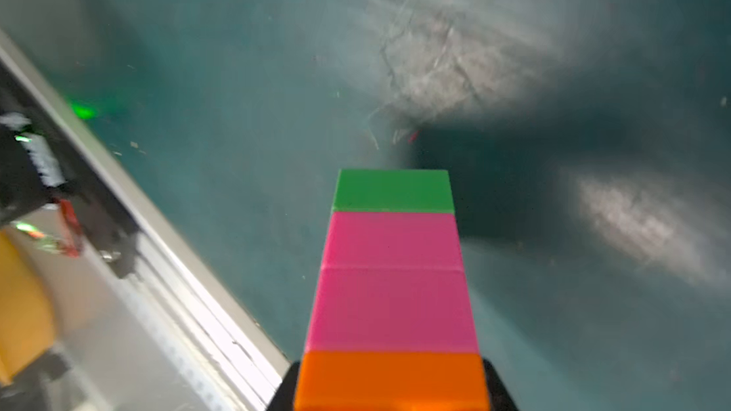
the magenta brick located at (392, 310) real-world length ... 3.0 cm
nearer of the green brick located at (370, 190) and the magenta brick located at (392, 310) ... the magenta brick
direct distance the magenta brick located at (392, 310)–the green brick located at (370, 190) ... 4.1 cm
